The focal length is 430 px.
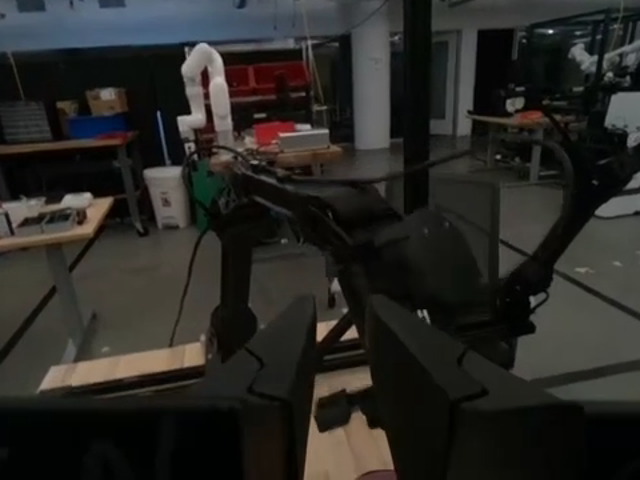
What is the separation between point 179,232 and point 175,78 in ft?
5.611

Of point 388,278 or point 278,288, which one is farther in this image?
point 278,288

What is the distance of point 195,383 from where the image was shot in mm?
850

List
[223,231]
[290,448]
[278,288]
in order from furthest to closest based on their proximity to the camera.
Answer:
[278,288] → [223,231] → [290,448]

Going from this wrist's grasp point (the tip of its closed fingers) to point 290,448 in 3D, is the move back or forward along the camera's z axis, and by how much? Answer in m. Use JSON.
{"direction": "back", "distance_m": 0.046}

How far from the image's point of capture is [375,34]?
5256 millimetres

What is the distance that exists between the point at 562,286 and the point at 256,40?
4117mm

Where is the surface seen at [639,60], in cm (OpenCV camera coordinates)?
(290.5, -163.3, 398.0)

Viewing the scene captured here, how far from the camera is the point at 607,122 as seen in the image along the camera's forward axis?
3.872 metres

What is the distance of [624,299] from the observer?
2785mm

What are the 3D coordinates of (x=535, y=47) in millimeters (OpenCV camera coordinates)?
(2563, -2296, 5190)

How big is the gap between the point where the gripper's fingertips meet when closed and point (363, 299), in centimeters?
28.2

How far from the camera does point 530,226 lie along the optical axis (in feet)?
13.112

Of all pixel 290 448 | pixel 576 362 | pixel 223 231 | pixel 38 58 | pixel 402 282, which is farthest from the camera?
pixel 38 58

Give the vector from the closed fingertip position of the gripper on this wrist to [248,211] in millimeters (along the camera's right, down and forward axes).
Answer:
(-105, -59, 478)

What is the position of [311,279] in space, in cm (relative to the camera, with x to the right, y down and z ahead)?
(-6.8, 29.7, 326.0)

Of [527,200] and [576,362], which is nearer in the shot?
[576,362]

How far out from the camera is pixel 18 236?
6.740 ft

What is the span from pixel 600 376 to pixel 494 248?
982mm

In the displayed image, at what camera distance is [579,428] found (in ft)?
0.120

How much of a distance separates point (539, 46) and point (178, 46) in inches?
164.83

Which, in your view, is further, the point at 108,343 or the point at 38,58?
the point at 38,58

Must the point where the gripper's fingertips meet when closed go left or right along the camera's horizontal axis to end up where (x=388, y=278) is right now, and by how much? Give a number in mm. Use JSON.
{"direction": "right", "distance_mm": 50}

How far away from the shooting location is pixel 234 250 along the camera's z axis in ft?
2.086

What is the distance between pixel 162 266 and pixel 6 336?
129.1 centimetres

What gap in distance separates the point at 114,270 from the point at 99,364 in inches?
121.20

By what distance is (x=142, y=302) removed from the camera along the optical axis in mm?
3113
